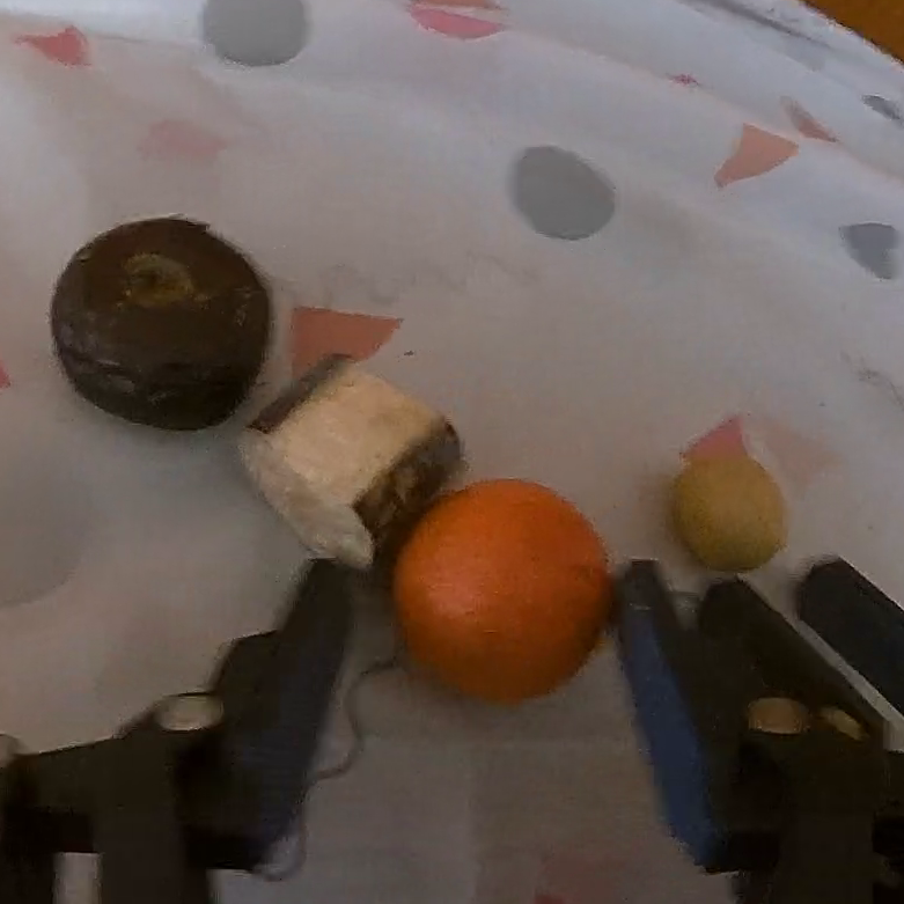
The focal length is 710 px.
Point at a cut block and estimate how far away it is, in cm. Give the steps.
Location: (352, 469)
Edges: (280, 398), (415, 518)
Size in pixels = sqrt((415 - 280)**2 + (518 - 398)**2) = 181 px
Real size ~ 2.9 cm
Depth = focal length * real size / size in pixels = 710 * 2.9 / 181 = 11.4 cm
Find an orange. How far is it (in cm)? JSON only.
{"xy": [502, 587], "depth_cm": 10.5}
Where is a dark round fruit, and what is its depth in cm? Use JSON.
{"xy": [161, 324], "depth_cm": 11.6}
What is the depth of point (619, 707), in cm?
13.3
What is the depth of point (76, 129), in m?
0.146
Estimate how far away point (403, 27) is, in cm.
17.7
